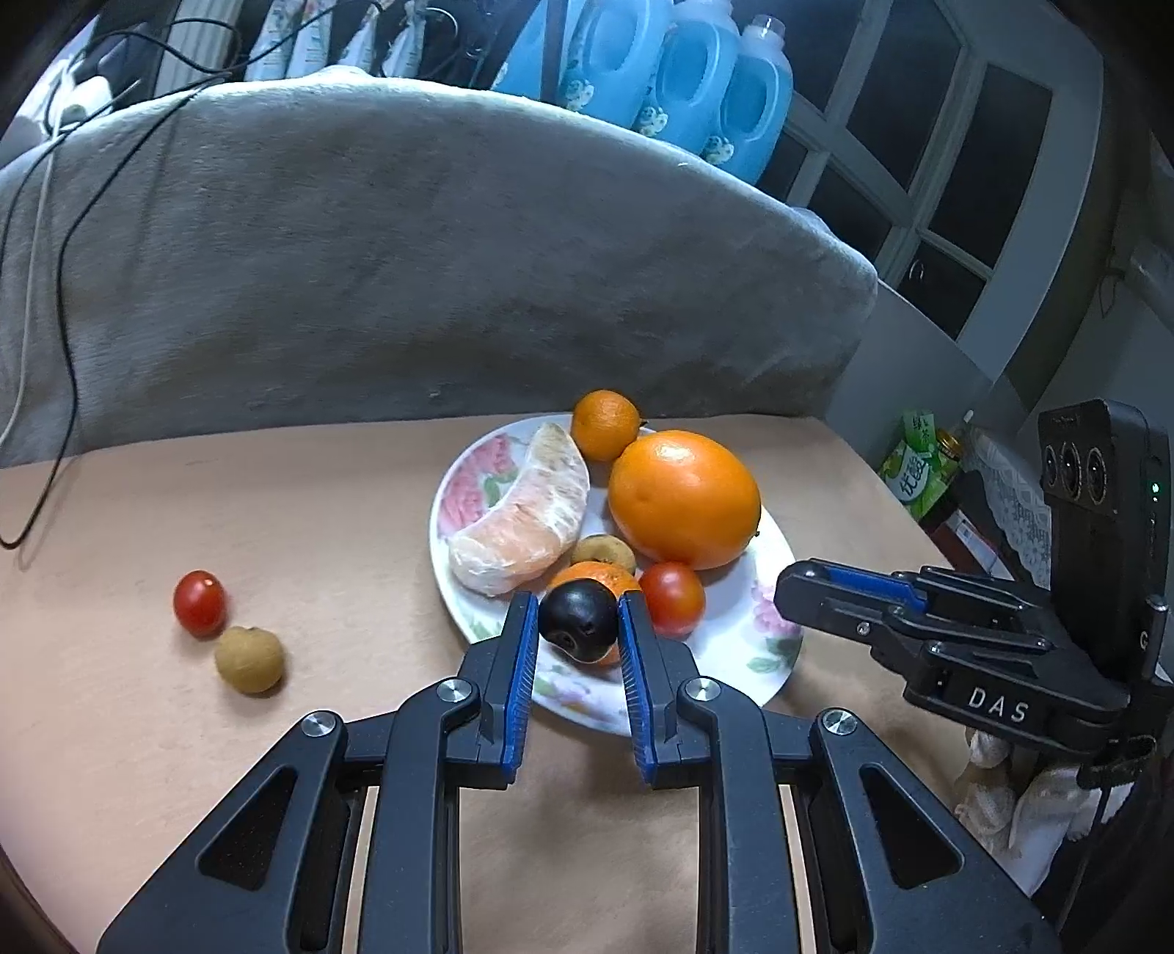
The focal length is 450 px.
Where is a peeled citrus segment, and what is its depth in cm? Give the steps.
Pixel: (524, 517)
Edges: (501, 498), (567, 551)
Size in pixels = sqrt((567 - 501)**2 + (551 - 498)**2) = 85 px
Physical size ~ 3.6 cm
Distance = focal length * physical size / size in pixels = 450 * 3.6 / 85 = 19.1 cm
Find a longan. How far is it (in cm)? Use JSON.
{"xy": [249, 658], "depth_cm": 11.5}
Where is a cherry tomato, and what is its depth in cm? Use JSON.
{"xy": [199, 600], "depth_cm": 12.0}
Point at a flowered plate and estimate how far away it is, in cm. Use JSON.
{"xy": [764, 645], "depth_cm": 18.1}
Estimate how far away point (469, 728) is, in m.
0.073
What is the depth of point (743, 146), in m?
0.414
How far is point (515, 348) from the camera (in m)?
0.249
